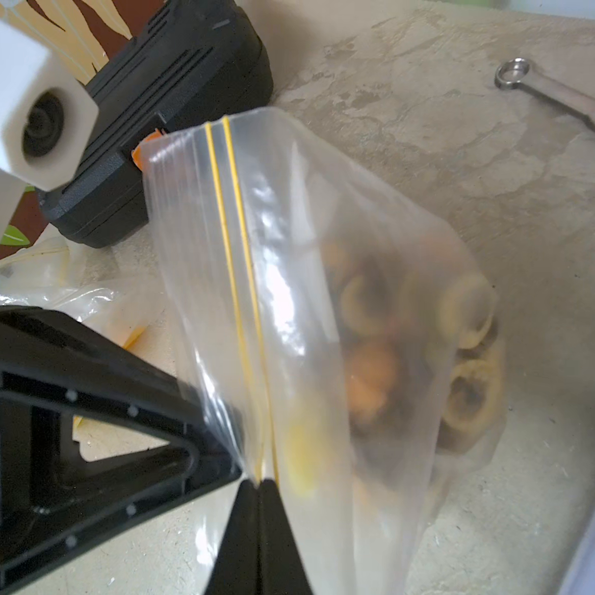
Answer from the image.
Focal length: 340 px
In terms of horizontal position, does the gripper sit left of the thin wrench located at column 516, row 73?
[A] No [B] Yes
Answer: B
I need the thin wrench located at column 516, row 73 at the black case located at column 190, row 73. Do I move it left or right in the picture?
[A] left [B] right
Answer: A
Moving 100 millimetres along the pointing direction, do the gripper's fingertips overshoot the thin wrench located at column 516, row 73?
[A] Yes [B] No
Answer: B
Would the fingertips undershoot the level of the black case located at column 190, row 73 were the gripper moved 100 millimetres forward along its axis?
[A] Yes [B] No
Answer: A
